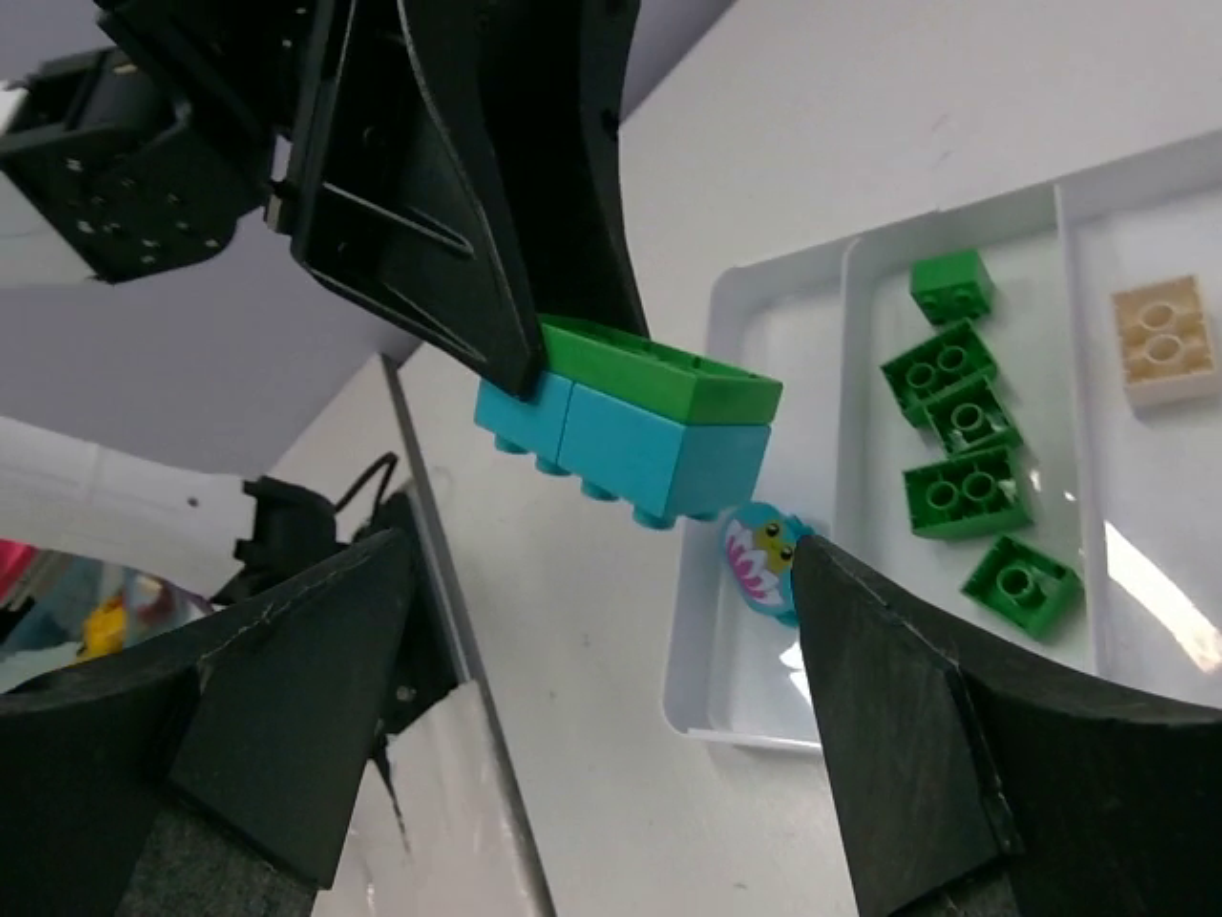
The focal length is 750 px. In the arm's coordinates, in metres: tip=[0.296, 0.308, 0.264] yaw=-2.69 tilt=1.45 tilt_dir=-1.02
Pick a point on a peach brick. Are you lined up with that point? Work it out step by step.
Peach brick: pixel (1165, 341)
Where the gripper would land if lowered vertically: (962, 738)
Error right in the picture ≈ 0.120 m
Error up in the picture ≈ 0.139 m
Picture right, in the arm's axes = (cos(yaw), sin(yaw)) = (cos(-2.69), sin(-2.69)) = (-0.900, -0.436)
Picture up, in the arm's axes = (-sin(yaw), cos(yaw)) = (0.436, -0.900)
Move = error right × picture right + error up × picture up = 0.120 × (-0.900, -0.436) + 0.139 × (0.436, -0.900) = (-0.047, -0.177) m
New position = tip + move = (0.296, 0.308) + (-0.047, -0.177) = (0.249, 0.131) m
Length of the move = √((-0.047)² + (-0.177)²) = 0.183 m
Lined up (within 0.02 m)? 0.183 ≥ 0.02, so no
